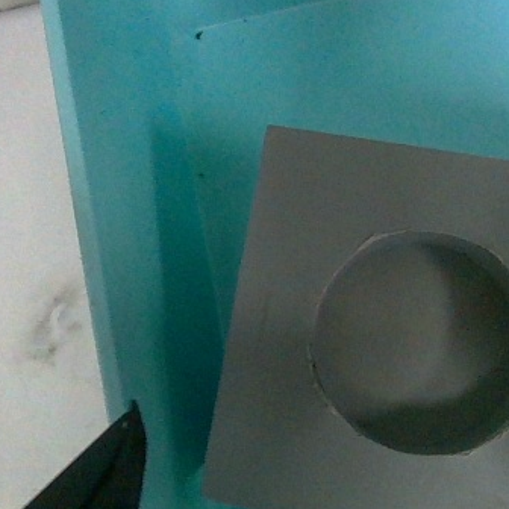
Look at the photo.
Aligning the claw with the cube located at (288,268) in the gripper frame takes 0.2 in to the left and 0.2 in up.
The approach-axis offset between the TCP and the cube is 1.7 in.
